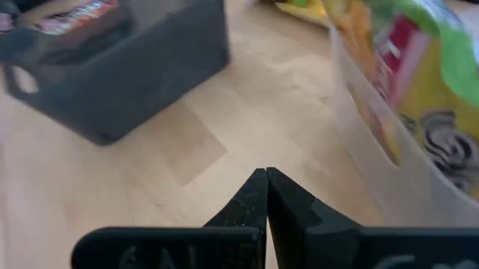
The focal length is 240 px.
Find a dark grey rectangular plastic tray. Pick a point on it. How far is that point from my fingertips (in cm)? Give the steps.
Where the fingertips would meet: pixel (263, 177), depth ≈ 10.9 cm
Dark grey rectangular plastic tray: pixel (114, 69), depth ≈ 19.3 cm
Forward = object depth - fingertip depth = 19.3 - 10.9 = 8.4 cm
Right of the fingertips ≈ -11.2 cm
Down from the fingertips ≈ -7.2 cm
Total distance = √(forward² + right² + down²) = √(8.4² + (-11.2)² + (-7.2)²) = 15.7 cm
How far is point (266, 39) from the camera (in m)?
0.292
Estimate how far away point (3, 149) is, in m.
0.268
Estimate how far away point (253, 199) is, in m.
0.073
